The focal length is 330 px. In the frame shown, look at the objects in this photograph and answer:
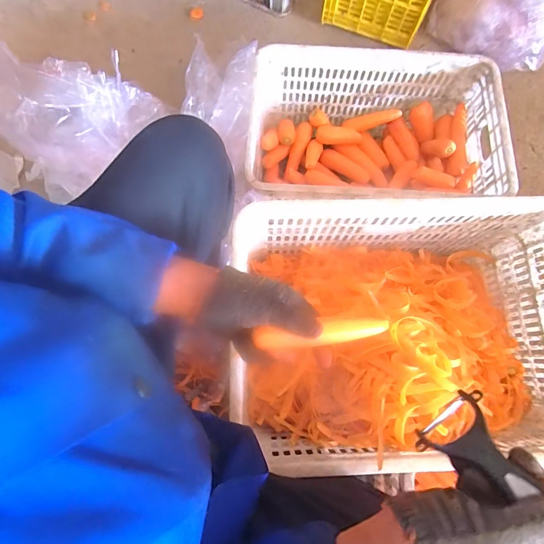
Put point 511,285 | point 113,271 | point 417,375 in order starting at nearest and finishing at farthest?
point 113,271, point 417,375, point 511,285

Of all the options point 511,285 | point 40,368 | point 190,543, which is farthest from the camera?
point 511,285

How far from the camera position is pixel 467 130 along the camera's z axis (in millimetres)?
784

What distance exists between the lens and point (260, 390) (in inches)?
24.49

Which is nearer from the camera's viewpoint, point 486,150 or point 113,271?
point 113,271

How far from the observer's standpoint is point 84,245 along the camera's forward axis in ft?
1.02

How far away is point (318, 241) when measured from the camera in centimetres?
71.5

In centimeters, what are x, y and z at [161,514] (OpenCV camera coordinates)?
(-7.1, 15.7, 21.2)

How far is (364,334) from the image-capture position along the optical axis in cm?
33.0

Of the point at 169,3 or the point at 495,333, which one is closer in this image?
the point at 495,333

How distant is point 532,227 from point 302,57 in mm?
598

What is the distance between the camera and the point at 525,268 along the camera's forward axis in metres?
0.69

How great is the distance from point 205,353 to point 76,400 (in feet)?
1.79

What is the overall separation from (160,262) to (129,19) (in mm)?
1199

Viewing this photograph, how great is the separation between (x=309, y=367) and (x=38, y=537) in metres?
0.49

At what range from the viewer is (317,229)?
64.7cm

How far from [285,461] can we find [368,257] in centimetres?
45.9

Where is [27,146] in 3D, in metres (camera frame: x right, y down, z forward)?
(-0.530, -0.272, 0.712)

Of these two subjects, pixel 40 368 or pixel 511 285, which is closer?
pixel 40 368

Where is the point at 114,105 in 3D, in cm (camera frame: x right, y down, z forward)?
(-33.7, -35.7, 70.3)

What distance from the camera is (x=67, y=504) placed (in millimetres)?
176

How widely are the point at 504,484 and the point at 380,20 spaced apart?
1222 mm

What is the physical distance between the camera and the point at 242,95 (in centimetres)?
72.5
